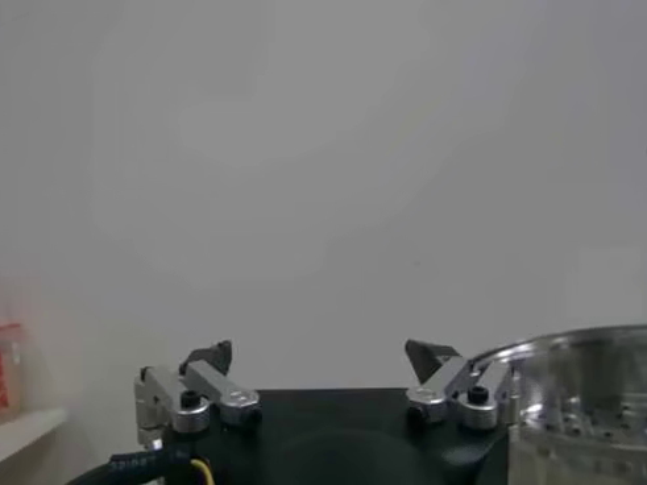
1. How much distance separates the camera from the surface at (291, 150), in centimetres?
66.2 centimetres
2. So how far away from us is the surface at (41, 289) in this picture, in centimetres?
67.0 centimetres
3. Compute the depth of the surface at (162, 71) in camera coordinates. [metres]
0.669 metres
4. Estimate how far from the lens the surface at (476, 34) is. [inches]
25.8 inches
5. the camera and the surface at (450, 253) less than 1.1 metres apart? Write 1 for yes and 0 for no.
1
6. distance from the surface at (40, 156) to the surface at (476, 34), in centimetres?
70.7 centimetres
